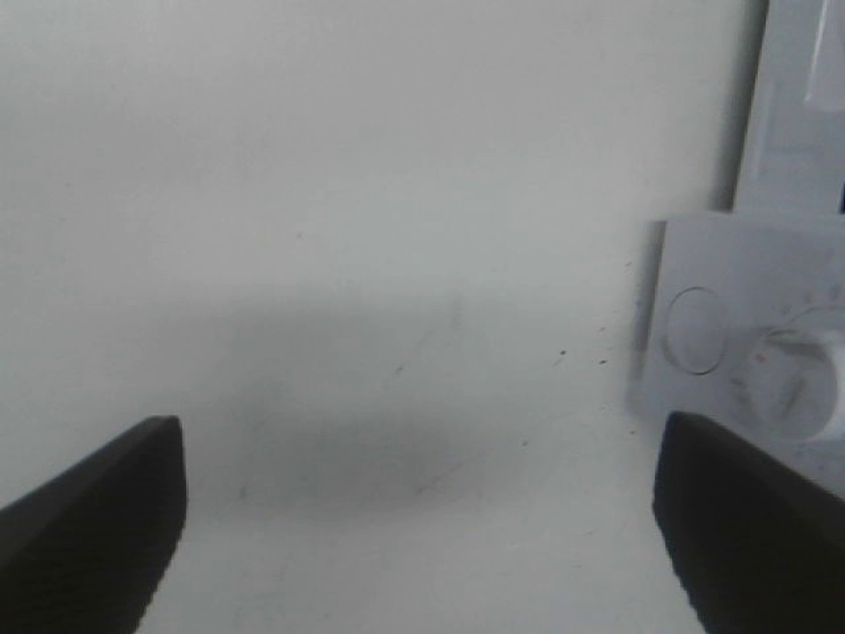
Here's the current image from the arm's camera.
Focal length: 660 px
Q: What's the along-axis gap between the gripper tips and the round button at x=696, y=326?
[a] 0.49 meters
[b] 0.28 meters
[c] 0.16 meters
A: c
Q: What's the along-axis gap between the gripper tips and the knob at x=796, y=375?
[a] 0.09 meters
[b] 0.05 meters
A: a
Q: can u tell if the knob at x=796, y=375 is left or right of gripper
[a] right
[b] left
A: a
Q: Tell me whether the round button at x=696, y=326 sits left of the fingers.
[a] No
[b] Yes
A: a
